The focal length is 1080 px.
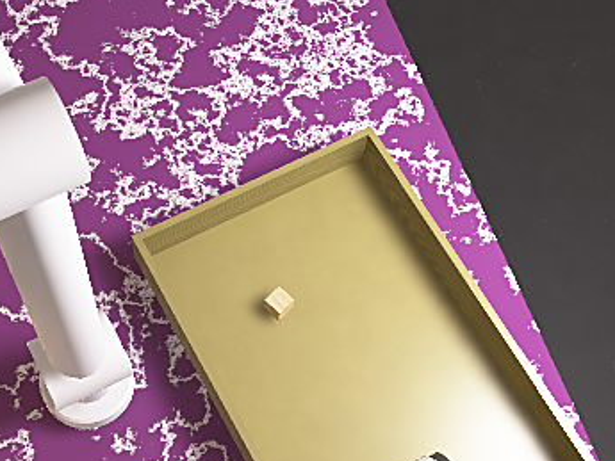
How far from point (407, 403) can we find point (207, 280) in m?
0.340

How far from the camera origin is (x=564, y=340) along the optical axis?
2403 millimetres

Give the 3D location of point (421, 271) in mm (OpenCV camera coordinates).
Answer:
(171, 62, 1624)

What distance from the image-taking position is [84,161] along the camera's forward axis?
2.952 feet

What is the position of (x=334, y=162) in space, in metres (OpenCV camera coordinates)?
(0.041, -0.103, 1.659)

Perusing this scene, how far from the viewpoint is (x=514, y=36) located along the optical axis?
9.012ft

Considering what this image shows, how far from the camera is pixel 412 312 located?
1.595 metres

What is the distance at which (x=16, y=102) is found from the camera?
34.85 inches

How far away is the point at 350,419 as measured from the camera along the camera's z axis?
1.517 meters

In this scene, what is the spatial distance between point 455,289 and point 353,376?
0.656 ft

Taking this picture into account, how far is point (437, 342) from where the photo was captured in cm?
157.8

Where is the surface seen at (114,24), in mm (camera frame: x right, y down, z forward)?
(-316, -339, 1774)

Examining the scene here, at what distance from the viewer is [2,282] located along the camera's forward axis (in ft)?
5.133

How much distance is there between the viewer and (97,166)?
1658 millimetres
